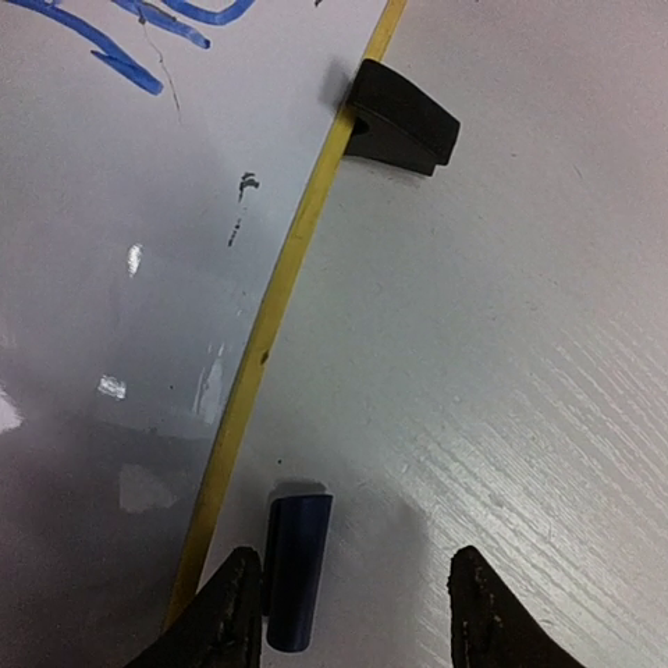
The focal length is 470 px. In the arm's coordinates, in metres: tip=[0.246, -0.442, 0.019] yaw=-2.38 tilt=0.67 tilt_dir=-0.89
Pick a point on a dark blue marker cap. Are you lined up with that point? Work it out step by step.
Dark blue marker cap: at (299, 518)
Where the gripper would land if it went straight down: (358, 546)
Gap right in the image ≈ -0.014 m
Gap up in the image ≈ 0.008 m
Image right, in the arm's axes = (cos(yaw), sin(yaw)) = (cos(-2.38), sin(-2.38)) = (-0.724, -0.690)
Image up, in the arm's axes = (-sin(yaw), cos(yaw)) = (0.690, -0.724)
Move = gap right * image right + gap up * image up = -0.014 * (-0.724, -0.690) + 0.008 * (0.690, -0.724) = (0.016, 0.004) m
Target = tip + move = (0.246, -0.442) + (0.016, 0.004) = (0.262, -0.438) m
Distance to move = sqrt(0.016^2 + 0.004^2) = 0.016 m
Lined up (within 0.02 m)? 0.016 < 0.02, so yes
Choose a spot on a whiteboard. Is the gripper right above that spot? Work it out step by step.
Whiteboard: at (117, 177)
Where the gripper would land if it went straight down: (358, 546)
Gap right in the image ≈ -0.043 m
Gap up in the image ≈ 0.069 m
Image right, in the arm's axes = (cos(yaw), sin(yaw)) = (cos(-2.38), sin(-2.38)) = (-0.724, -0.690)
Image up, in the arm's axes = (-sin(yaw), cos(yaw)) = (0.690, -0.724)
Move = gap right * image right + gap up * image up = -0.043 * (-0.724, -0.690) + 0.069 * (0.690, -0.724) = (0.079, -0.020) m
Target = tip + move = (0.246, -0.442) + (0.079, -0.020) = (0.325, -0.462) m
Distance to move = sqrt(0.079^2 + (-0.020)^2) = 0.081 m
Lined up (within 0.02 m)? 0.081 >= 0.02, so no
